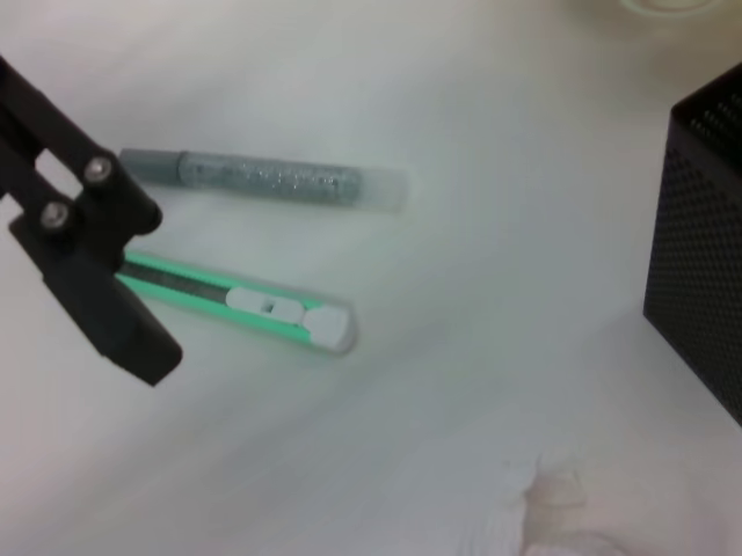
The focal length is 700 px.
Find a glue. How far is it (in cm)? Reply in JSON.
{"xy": [266, 177], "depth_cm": 28.9}
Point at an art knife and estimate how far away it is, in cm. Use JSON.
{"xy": [248, 304], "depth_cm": 25.6}
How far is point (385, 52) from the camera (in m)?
0.306
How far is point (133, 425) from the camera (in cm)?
26.4
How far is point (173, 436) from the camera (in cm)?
25.7
